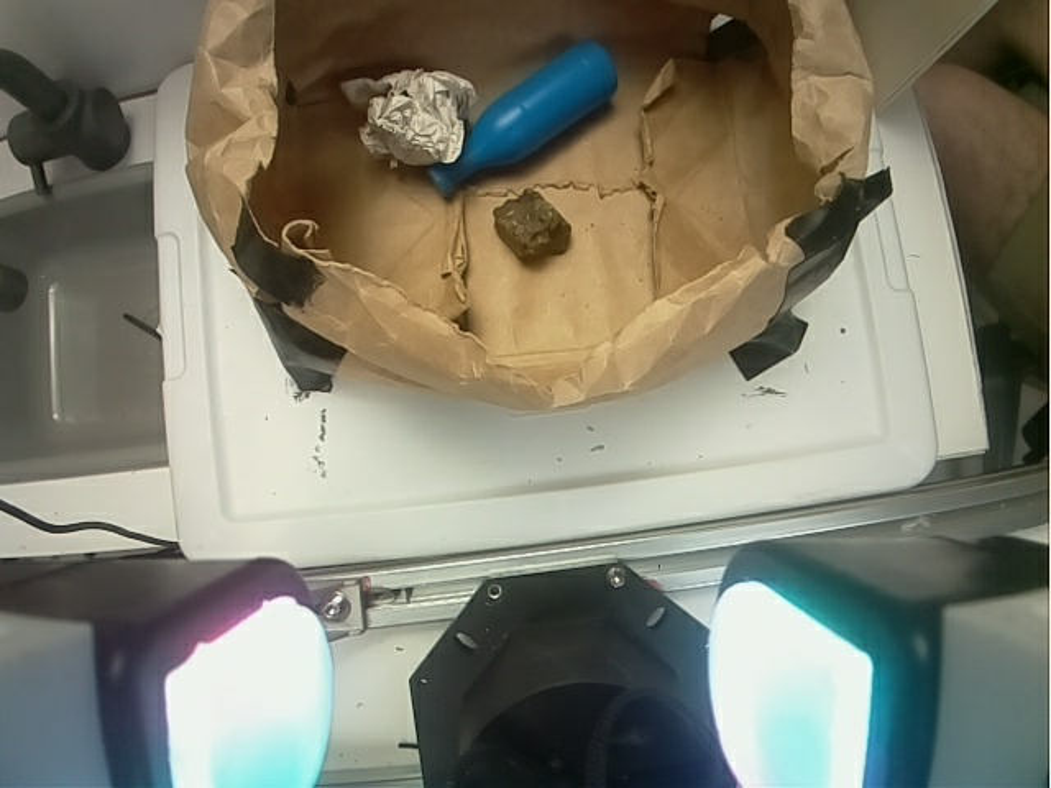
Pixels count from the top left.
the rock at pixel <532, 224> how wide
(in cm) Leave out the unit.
4.0
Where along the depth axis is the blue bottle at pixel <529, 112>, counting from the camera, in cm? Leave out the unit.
27.3
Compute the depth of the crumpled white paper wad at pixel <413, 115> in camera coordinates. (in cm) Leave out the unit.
25.1
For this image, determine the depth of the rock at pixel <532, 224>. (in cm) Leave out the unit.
27.7
